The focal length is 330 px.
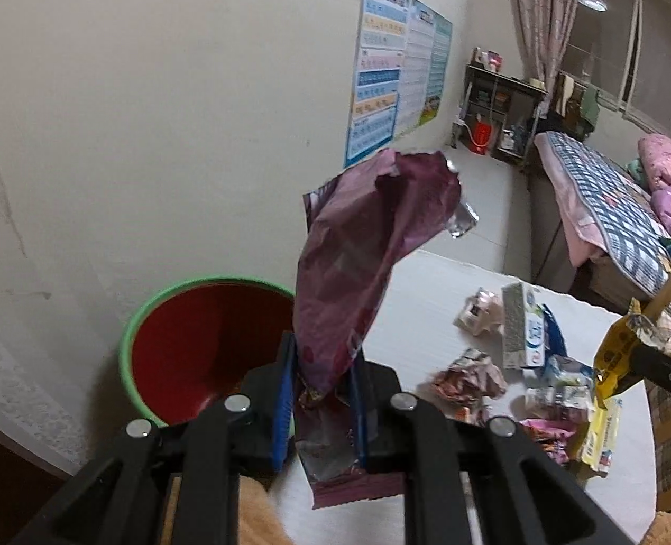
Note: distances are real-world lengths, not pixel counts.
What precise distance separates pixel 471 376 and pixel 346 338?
0.274m

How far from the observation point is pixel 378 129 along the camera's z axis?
1.019 metres

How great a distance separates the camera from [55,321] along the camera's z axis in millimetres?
309

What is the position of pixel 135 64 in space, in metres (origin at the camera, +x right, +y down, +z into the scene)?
(-0.236, -0.246, 0.272)

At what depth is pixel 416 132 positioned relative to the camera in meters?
1.466

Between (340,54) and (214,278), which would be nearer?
(214,278)

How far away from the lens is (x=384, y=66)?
2.808 ft

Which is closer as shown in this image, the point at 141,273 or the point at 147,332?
the point at 147,332

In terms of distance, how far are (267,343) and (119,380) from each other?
0.283 metres

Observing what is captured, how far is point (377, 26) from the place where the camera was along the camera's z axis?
2.316 ft

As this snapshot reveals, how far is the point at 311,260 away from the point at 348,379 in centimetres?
4.0

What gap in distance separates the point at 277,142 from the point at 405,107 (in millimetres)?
810

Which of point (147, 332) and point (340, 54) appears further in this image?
point (340, 54)

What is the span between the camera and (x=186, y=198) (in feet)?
1.496

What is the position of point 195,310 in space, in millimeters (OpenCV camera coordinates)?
(-194, 54, 423)

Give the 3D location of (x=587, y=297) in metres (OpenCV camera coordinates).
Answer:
(0.706, 0.077, 0.707)

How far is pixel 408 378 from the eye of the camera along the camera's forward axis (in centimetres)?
36.4

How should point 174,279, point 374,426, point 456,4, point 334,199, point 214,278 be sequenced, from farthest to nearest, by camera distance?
point 456,4 → point 174,279 → point 214,278 → point 334,199 → point 374,426

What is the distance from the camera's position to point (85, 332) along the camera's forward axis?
1.192 feet

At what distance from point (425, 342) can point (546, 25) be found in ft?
9.717

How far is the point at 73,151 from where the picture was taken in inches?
10.13

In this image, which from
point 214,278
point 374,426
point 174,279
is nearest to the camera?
point 374,426

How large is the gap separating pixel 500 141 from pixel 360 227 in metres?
2.898
